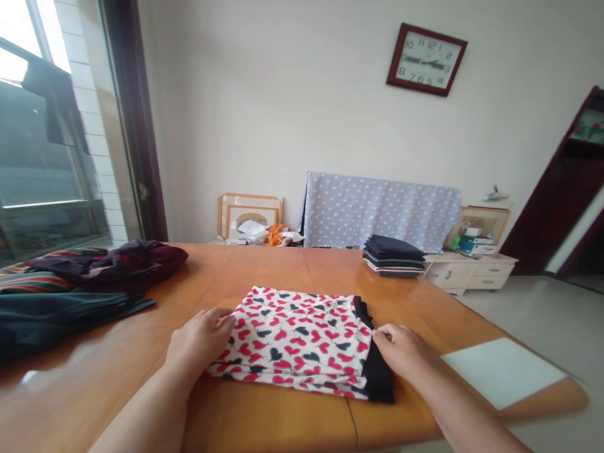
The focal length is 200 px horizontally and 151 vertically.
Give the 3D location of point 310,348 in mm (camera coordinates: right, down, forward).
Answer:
(17, 304, 364)

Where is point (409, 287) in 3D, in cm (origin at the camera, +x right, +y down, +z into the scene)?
(37.1, 27.5, 64.9)

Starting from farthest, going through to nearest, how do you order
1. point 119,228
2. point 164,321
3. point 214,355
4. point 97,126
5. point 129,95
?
point 119,228
point 97,126
point 129,95
point 164,321
point 214,355

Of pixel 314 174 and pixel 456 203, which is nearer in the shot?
pixel 314 174

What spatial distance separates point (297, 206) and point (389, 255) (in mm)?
1031

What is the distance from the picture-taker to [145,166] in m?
1.299

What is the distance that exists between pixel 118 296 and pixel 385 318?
0.644 meters

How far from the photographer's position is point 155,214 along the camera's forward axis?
141.4 cm

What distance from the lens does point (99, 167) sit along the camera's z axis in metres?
1.312

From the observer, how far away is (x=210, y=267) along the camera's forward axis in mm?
737

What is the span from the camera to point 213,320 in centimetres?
35.9

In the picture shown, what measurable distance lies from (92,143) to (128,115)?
0.363 meters

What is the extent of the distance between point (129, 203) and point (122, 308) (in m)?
1.192

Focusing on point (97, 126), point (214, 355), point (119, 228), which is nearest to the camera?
point (214, 355)

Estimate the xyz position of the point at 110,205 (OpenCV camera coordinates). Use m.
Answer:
(-1.236, -0.179, 1.416)

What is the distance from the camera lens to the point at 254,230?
1.588m

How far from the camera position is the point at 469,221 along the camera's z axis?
2.019 meters

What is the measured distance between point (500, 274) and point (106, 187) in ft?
11.133

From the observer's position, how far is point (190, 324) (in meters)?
0.347

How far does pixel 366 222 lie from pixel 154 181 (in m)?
1.509

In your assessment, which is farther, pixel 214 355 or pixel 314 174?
pixel 314 174

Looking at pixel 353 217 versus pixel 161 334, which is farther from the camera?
pixel 353 217

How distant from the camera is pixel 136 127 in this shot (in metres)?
1.170
